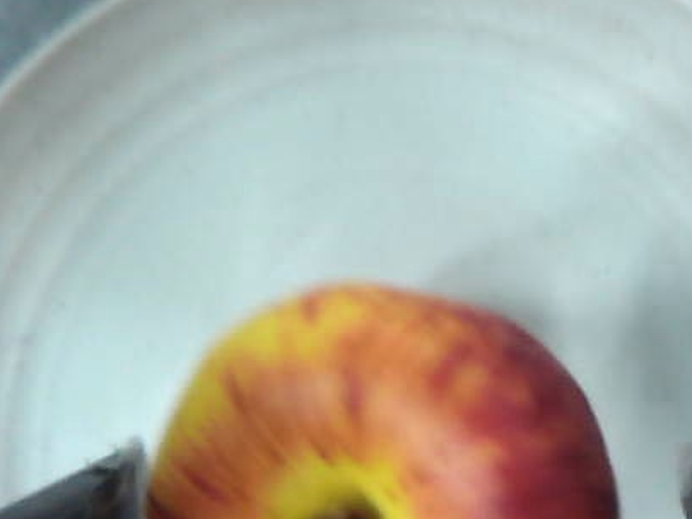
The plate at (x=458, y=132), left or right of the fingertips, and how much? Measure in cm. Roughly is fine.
1 cm right.
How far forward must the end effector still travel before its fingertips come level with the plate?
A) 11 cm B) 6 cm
B)
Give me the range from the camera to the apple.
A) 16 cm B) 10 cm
B)
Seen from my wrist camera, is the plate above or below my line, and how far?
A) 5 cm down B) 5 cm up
B)
